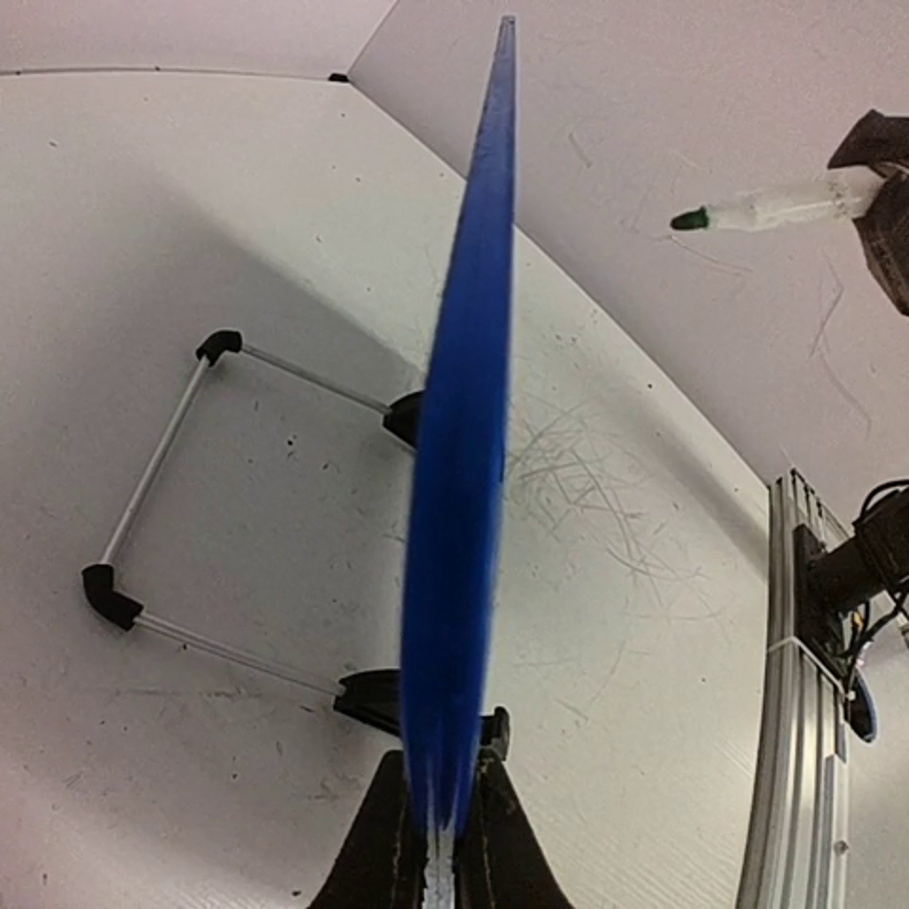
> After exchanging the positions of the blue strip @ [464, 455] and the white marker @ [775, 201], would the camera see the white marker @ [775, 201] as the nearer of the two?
yes
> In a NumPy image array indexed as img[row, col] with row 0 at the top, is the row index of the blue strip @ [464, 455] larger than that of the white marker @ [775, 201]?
yes
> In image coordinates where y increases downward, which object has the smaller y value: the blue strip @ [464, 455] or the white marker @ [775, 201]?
the white marker
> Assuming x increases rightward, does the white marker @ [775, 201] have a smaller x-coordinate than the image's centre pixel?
no
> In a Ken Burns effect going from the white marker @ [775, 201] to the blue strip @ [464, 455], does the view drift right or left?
left
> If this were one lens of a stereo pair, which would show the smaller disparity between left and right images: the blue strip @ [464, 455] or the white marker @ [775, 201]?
the white marker
